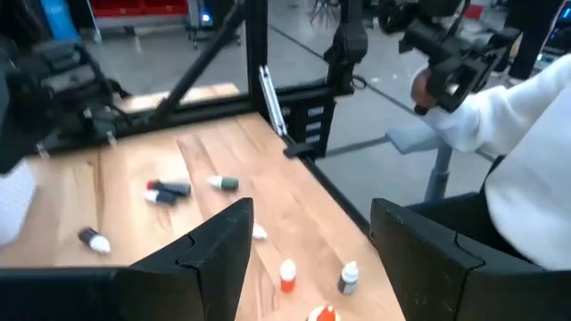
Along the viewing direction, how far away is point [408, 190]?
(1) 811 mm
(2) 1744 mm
(2) 1744 mm

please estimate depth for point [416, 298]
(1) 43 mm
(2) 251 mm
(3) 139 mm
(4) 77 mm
(4) 77 mm

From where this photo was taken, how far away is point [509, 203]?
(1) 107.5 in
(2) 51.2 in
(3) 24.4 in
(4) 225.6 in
(3) 24.4 in

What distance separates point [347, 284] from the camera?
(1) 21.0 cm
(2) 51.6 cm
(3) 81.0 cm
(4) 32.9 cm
(4) 32.9 cm

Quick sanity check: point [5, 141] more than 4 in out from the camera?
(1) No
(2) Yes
(2) Yes

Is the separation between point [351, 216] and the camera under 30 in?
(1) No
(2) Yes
(2) Yes

